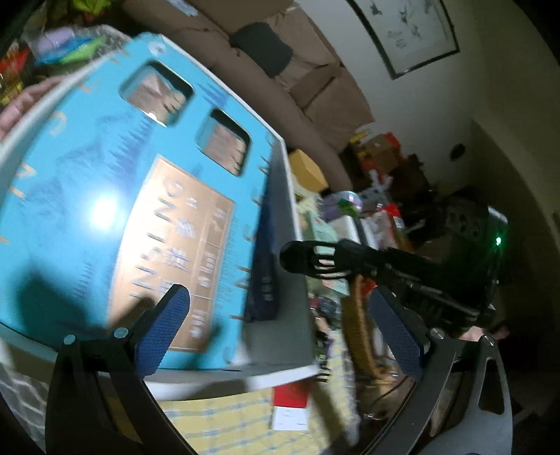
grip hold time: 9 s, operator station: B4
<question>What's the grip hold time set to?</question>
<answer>The grip hold time is set to 9 s.</answer>
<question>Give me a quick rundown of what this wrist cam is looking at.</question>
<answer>It's a cluttered indoor room seen at a tilt, with black gripper parts along the bottom and right. A big item with a bright blue printed face takes up the left side. Behind it there's a brown cushioned sofa, and a framed picture hangs on the wall.</answer>
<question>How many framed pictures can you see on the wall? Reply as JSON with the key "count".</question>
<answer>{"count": 1}</answer>
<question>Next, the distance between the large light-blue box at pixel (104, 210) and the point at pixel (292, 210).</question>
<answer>~238 millimeters</answer>
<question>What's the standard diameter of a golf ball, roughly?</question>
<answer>about 43 mm</answer>
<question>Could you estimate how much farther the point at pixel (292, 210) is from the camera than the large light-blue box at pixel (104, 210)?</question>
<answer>~192 millimeters</answer>
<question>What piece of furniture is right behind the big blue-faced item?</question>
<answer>a brown sofa</answer>
